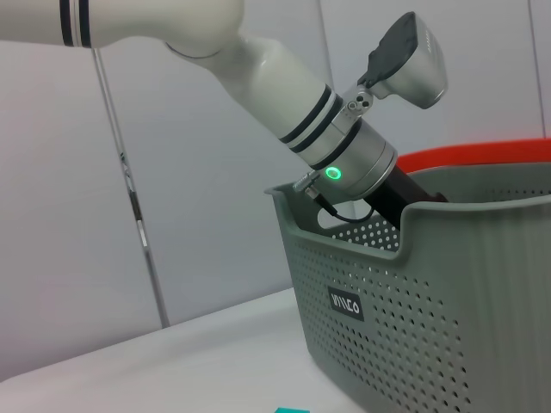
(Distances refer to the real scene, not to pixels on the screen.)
The distance separating the point at x=335, y=89 and the point at x=263, y=84 is roughly forty-seven centimetres.
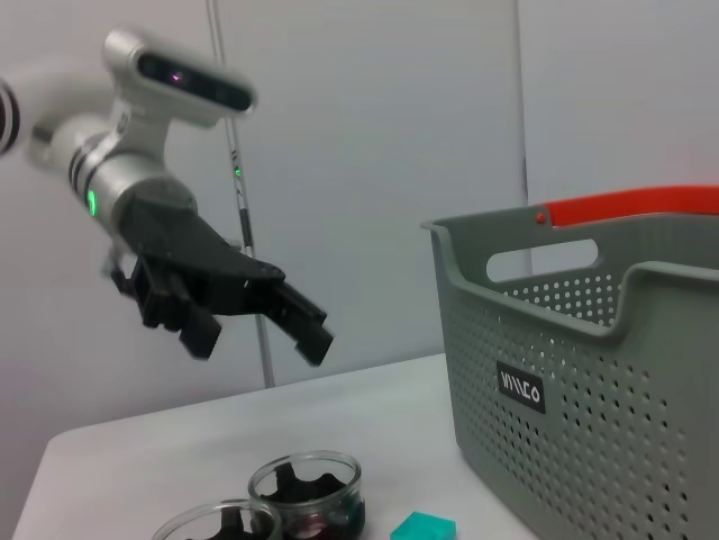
The distance separating the point at x=613, y=396 and the point at x=392, y=138 is roughly fifty-four centimetres.
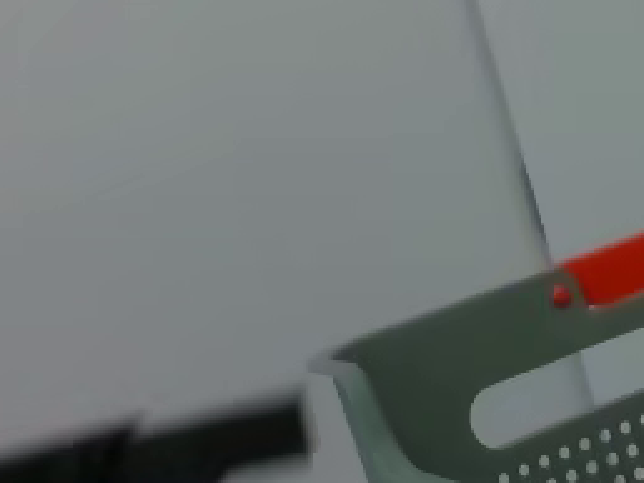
The distance separating the point at x=53, y=43 and the point at x=88, y=96 is roughly three centimetres.
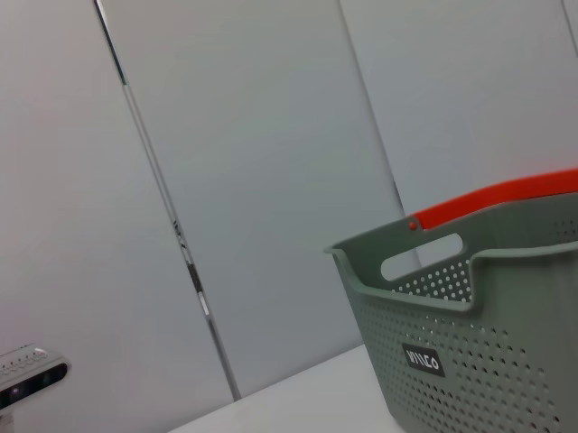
The distance separating the point at x=524, y=271 and the point at x=437, y=244 is roughly sixty centimetres.
